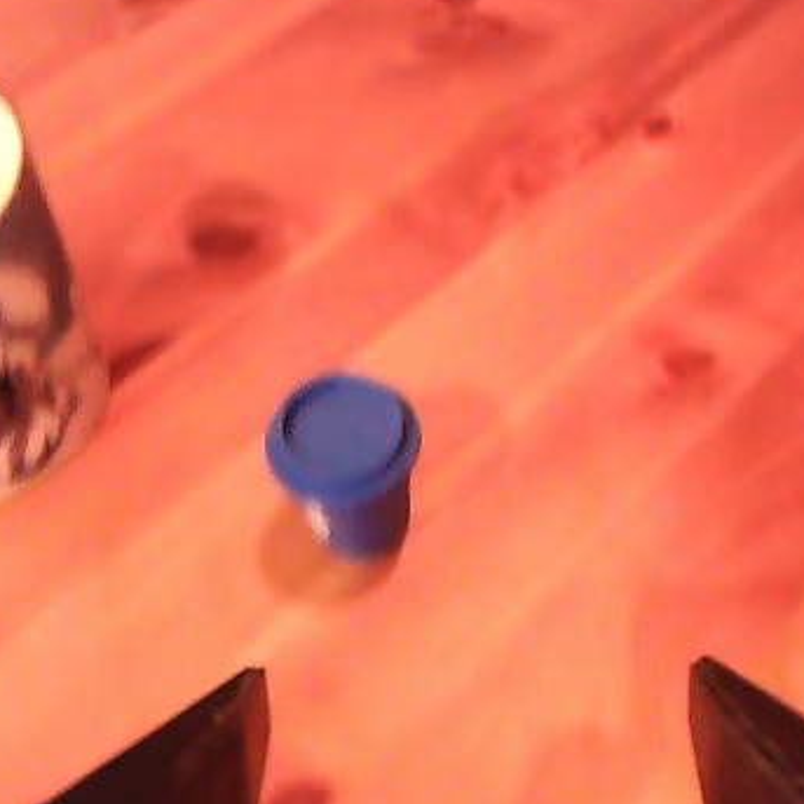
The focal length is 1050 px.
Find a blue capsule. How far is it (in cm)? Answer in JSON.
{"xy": [343, 460], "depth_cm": 23.8}
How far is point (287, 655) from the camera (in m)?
0.26
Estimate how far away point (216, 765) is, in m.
0.11
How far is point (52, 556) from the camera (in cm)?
27.8
